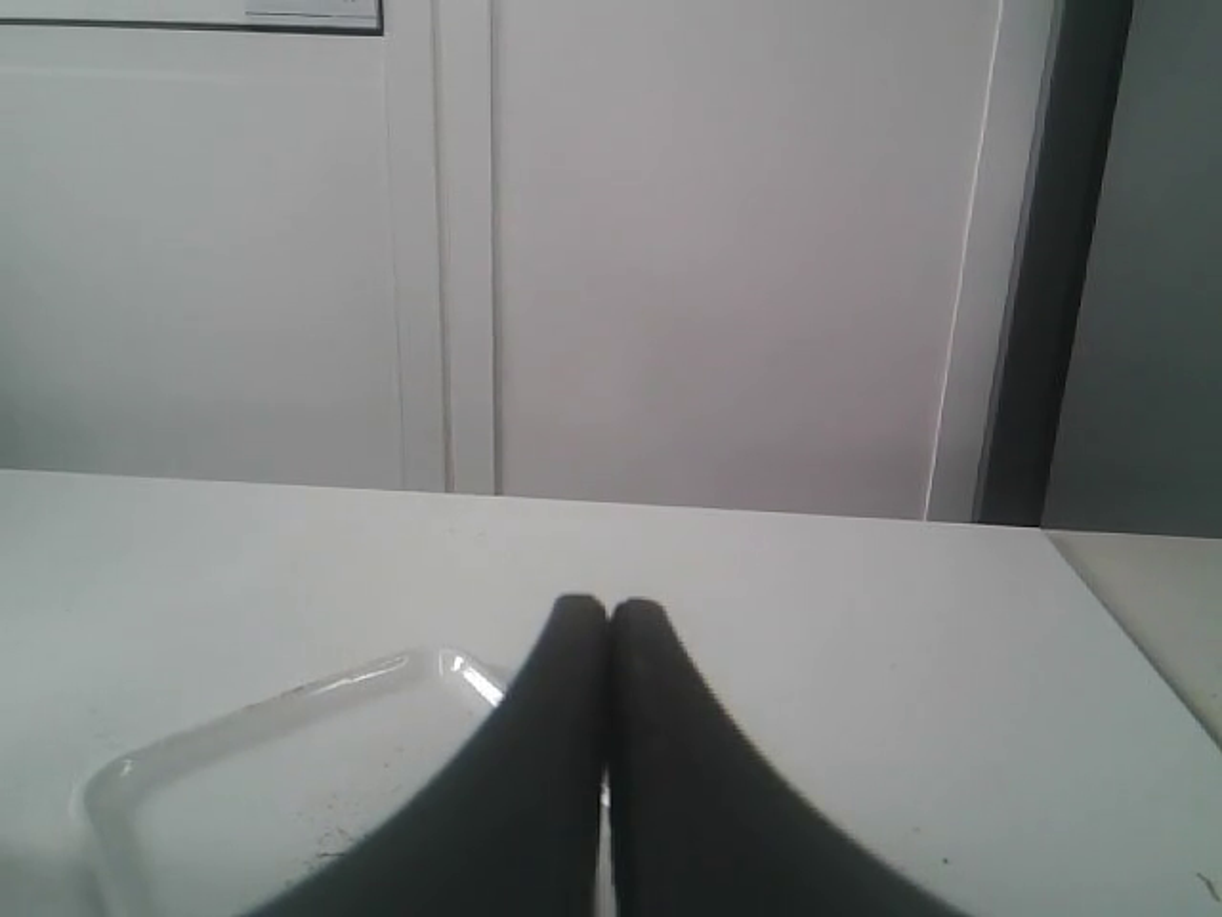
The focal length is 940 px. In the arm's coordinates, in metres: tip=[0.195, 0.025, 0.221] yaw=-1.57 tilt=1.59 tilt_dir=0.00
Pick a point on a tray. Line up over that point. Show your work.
Tray: pixel (212, 795)
Going straight down, the gripper lands: below the image
Gap right in the image ≈ -0.177 m
Gap up in the image ≈ 0.249 m
Image right, in the arm's axes = (cos(yaw), sin(yaw)) = (cos(-1.57), sin(-1.57)) = (0.001, -1.000)
Image up, in the arm's axes = (-sin(yaw), cos(yaw)) = (1.000, 0.001)
Move = gap right × image right + gap up × image up = -0.177 × (0.001, -1.000) + 0.249 × (1.000, 0.001) = (0.249, 0.177) m
Target = tip + move = (0.195, 0.025) + (0.249, 0.177) = (0.444, 0.202) m
Distance to move = √(0.249² + 0.177²) = 0.305 m
Lined up to begin with (within 0.02 m)? 0.305 ≥ 0.02, so no
